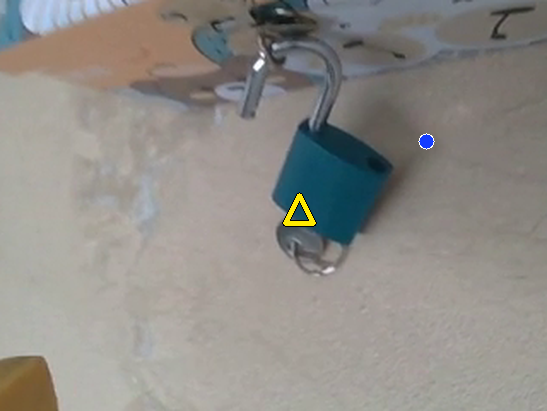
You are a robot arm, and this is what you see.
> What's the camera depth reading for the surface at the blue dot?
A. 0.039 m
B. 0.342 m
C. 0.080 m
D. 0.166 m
D. 0.166 m
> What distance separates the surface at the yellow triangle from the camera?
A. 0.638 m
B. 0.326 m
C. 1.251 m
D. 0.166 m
D. 0.166 m
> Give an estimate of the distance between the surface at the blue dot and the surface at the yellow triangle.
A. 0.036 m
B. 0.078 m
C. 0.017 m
A. 0.036 m
